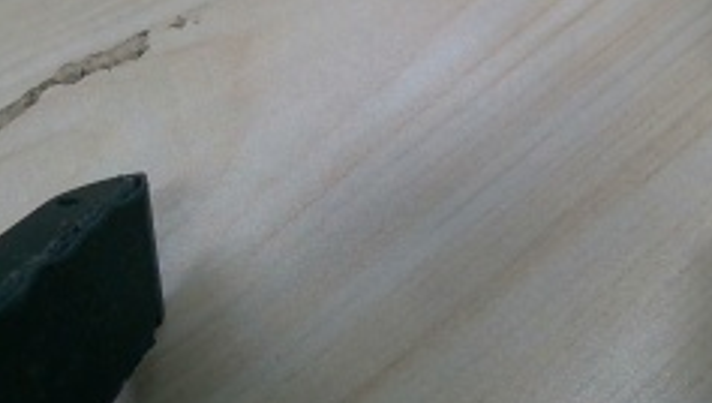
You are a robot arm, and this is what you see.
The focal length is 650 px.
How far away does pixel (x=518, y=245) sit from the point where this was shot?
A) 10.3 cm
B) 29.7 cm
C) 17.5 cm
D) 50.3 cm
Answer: A
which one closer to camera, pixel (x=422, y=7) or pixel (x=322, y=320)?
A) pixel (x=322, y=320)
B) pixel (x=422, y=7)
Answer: A
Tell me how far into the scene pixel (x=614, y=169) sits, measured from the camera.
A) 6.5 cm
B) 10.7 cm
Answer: B
